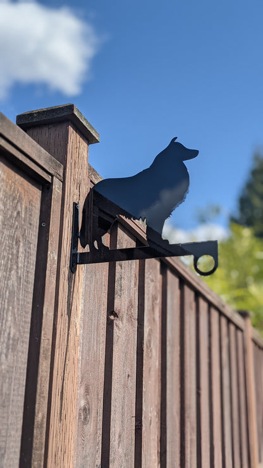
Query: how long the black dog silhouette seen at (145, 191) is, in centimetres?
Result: 28 cm
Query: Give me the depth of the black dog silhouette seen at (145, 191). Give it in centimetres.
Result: 134 cm
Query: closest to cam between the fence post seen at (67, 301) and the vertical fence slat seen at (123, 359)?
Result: the fence post
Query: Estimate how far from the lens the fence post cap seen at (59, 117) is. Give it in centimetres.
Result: 130 cm
